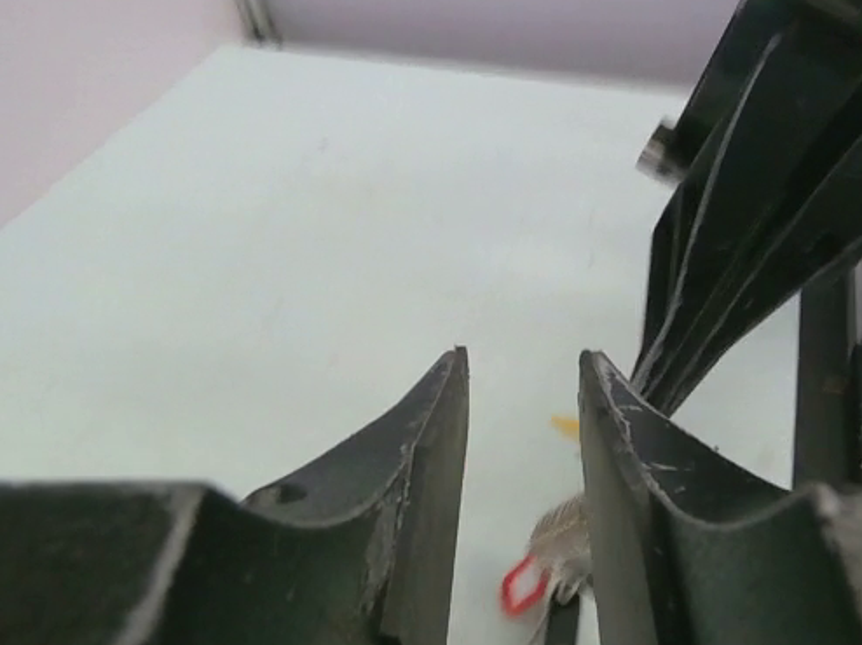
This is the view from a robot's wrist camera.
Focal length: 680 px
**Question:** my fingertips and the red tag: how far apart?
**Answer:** Roughly 277 millimeters

